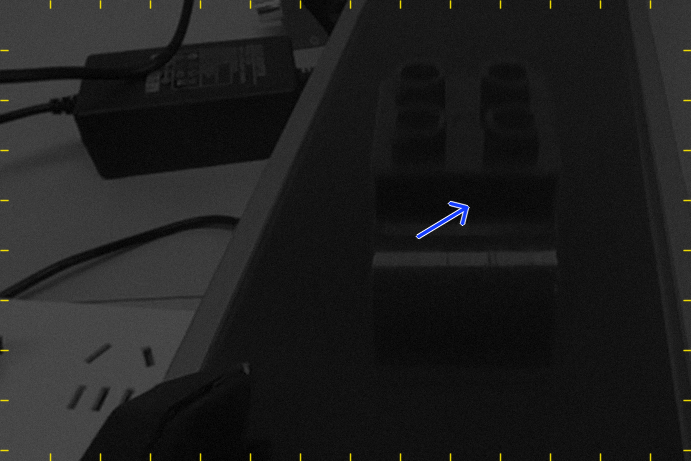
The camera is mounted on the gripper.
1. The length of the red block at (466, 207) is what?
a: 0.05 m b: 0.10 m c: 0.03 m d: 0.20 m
a: 0.05 m
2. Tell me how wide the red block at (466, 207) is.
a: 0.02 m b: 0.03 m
b: 0.03 m
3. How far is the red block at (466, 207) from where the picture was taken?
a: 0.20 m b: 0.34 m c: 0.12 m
c: 0.12 m
